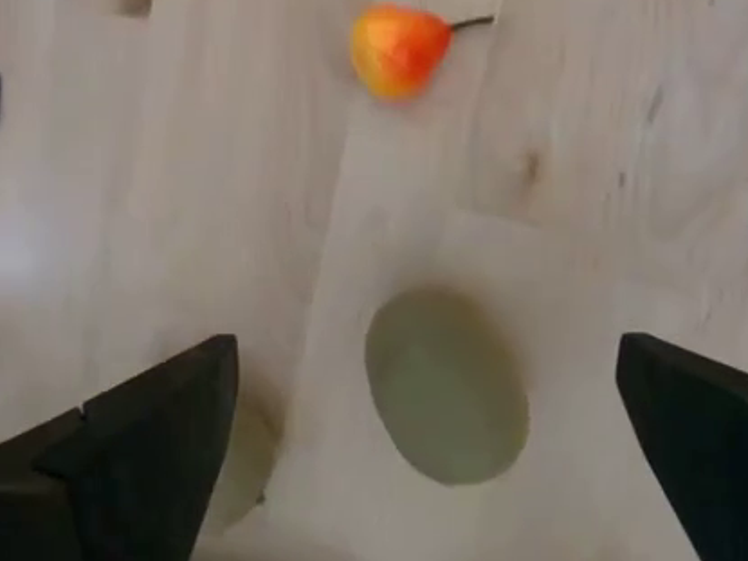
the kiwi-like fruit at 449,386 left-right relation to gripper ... right
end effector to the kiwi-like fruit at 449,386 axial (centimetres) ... 8
